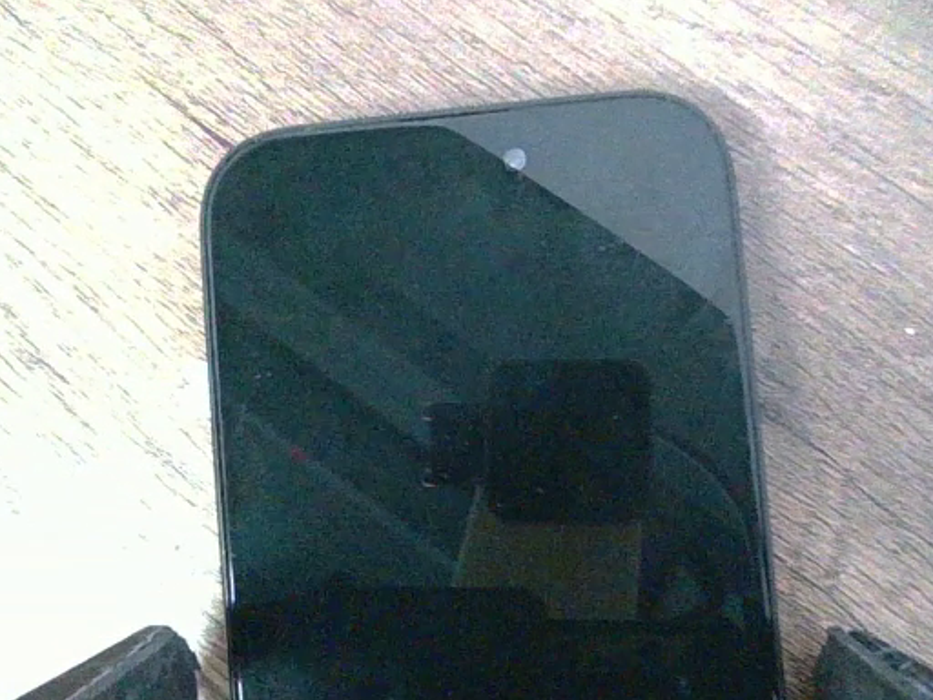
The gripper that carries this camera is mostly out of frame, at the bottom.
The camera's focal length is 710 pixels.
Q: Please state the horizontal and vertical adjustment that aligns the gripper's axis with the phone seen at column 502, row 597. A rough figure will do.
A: Left 0 mm, then up 12 mm
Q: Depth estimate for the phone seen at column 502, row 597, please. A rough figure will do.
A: Approximately 91 mm
